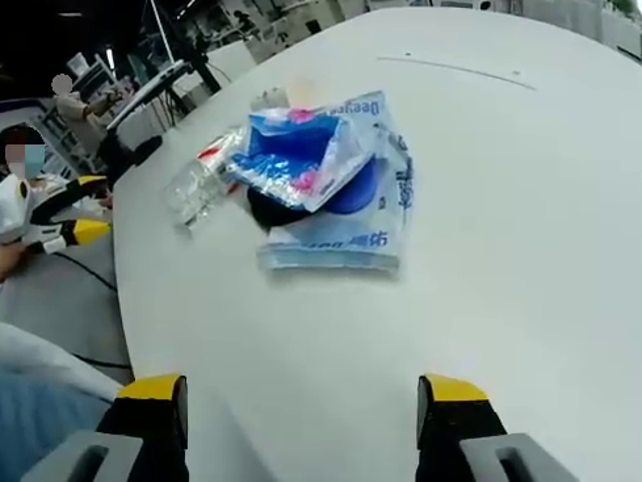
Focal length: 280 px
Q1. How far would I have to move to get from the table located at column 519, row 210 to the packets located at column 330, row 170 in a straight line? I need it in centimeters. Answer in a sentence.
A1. The distance separating the table located at column 519, row 210 and the packets located at column 330, row 170 is roughly 14.8cm.

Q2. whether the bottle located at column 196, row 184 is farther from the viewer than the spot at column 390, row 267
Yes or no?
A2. Yes

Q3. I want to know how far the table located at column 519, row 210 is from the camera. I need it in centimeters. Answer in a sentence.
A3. From the viewpoint of this photo, the table located at column 519, row 210 is 17.1cm away.

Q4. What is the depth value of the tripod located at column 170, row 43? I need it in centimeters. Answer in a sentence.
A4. The tripod located at column 170, row 43 lies at roughly 51.3cm from the camera.

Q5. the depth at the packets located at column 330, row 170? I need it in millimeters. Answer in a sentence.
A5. The camera is separated from the packets located at column 330, row 170 by 191mm.

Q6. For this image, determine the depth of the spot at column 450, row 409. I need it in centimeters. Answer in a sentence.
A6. The camera is separated from the spot at column 450, row 409 by 6.9cm.

